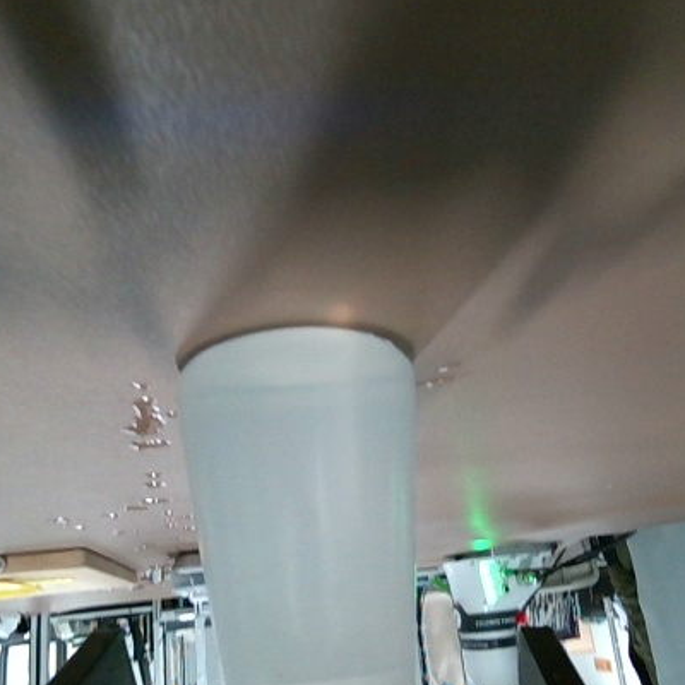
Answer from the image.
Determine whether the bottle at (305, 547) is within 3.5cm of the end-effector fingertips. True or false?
true
